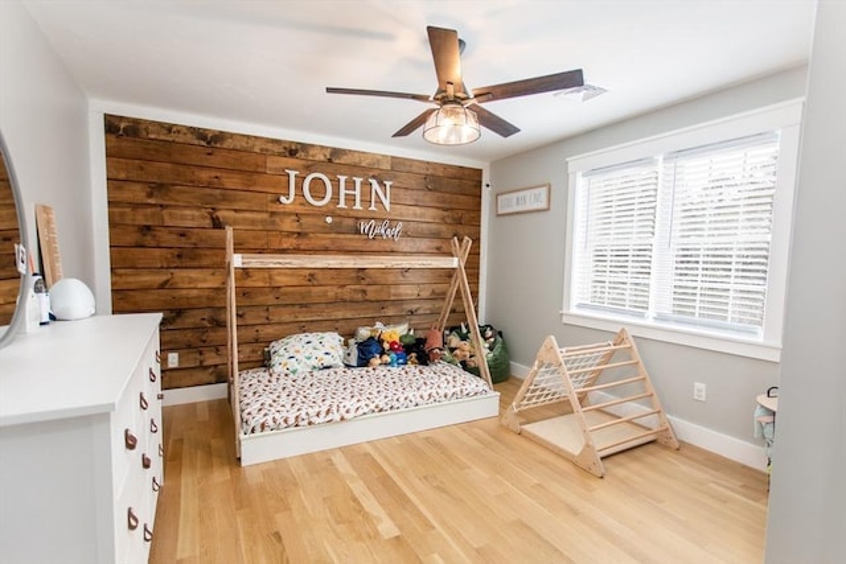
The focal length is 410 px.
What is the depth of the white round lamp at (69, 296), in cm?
176.6
